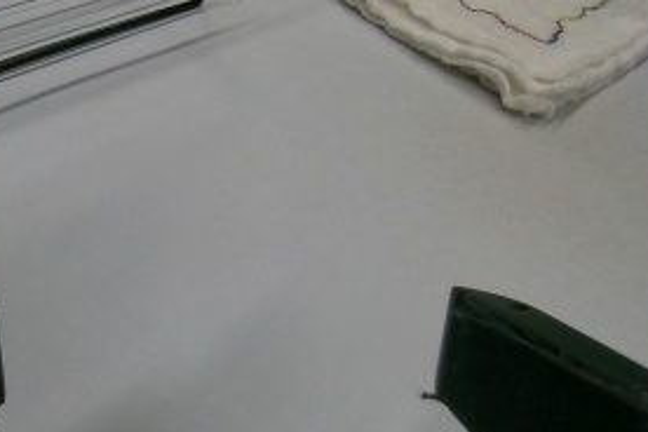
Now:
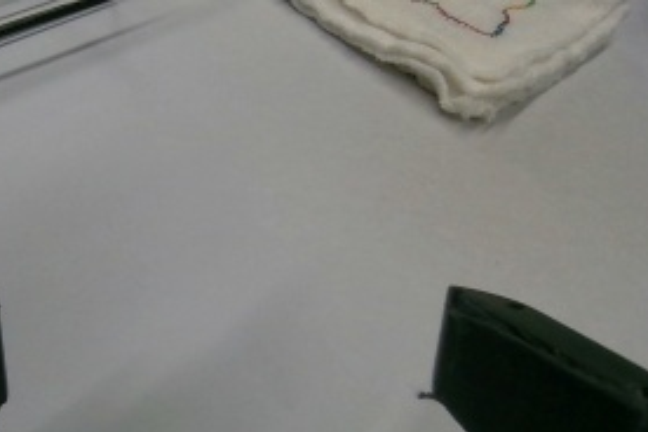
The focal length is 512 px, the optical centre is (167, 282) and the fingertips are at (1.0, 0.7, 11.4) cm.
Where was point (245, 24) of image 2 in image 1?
[320, 31]
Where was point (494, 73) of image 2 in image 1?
[553, 75]
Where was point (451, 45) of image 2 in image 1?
[513, 50]
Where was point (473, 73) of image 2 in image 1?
[533, 74]
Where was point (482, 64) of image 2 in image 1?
[541, 67]
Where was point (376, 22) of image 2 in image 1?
[442, 29]
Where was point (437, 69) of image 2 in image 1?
[500, 70]
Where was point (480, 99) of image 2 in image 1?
[541, 97]
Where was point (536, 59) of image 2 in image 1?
[591, 63]
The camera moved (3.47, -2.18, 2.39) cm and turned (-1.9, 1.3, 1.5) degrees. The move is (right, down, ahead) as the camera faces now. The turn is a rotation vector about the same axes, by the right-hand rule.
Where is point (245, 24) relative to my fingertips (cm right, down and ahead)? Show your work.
In image 1: (320, 31)
Lens distortion: small
Without the rotation = (320, 31) rotated by (1.9, -1.3, -1.5) degrees = (303, 7)
Parallax in x = 303 - 245 = 58 px
Pixels from centre = 303 - 167 = 136 px
Depth = (focal length * move right - pixels from centre * move ahead) / parallax = (512 * 3.47 - 136 * 2.39) / 58 = (1776.64 - 325.04) / 58 = 1451.6 / 58 = 25.0 cm
Right of the camera = (x - centre x) * depth / focal length = (245 - 167) * 25.0 / 512 = 3.8 cm
Down from the camera = (y - centre y) * depth / focal length = (24 - 282) * 25.0 / 512 = -12.6 cm
Offset = (right, down, depth) - fingertips = (3.8, -12.6, 25.0) - (1.0, 0.7, 11.4) = (2.8, -13.3, 13.6) cm
Is that point where the fingertips would close? no
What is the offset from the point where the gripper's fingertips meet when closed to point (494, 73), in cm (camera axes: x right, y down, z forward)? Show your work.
In image 1: (553, 75)
Lens distortion: small
Without the rotation = (553, 75) rotated by (1.9, -1.3, -1.5) degrees = (535, 49)
Parallax in x = 535 - 494 = 41 px
Pixels from centre = 535 - 167 = 368 px
Depth = (focal length * move right - pixels from centre * move ahead) / parallax = (512 * 3.47 - 368 * 2.39) / 41 = (1776.64 - 879.52) / 41 = 897.12 / 41 = 21.9 cm
Right of the camera: about 14.1 cm
Down from the camera: about -9.1 cm
Offset = (right, down, depth) - fingertips = (14.1, -9.1, 21.9) - (1.0, 0.7, 11.4) = (13.1, -9.8, 10.5) cm
Is that point where the fingertips would close? no
